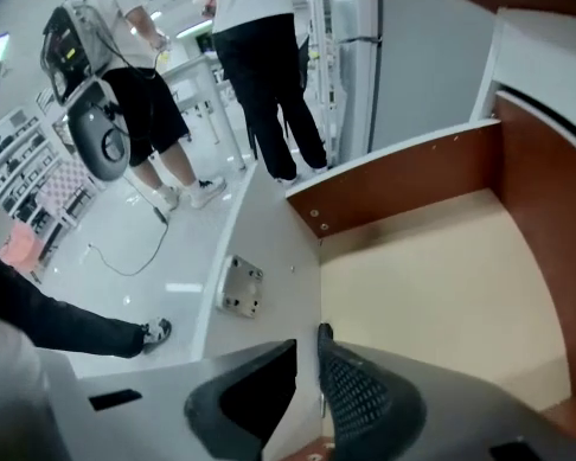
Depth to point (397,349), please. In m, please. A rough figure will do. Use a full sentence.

The distance from the camera to point (397,349) is 0.14 m.

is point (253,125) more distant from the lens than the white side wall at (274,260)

Yes.

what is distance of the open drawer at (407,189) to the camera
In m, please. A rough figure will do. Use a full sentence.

Looking through the camera, the open drawer at (407,189) is about 0.19 m away.

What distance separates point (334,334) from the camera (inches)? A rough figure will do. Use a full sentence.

The z-distance from the camera to point (334,334) is 7 in.

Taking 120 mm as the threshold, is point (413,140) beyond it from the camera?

Yes.

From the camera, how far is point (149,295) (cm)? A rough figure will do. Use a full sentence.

In this image, the depth of point (149,295) is roughly 80 cm.

